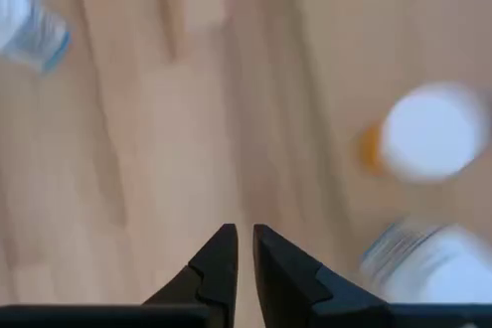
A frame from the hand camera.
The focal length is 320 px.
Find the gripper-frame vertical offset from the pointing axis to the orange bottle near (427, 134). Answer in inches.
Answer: 0.8 inches up
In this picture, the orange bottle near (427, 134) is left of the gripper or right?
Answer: right
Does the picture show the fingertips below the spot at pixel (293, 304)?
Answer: no
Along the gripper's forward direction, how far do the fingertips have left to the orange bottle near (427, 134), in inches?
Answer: 2.5 inches
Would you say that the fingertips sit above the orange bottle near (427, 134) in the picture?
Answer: no
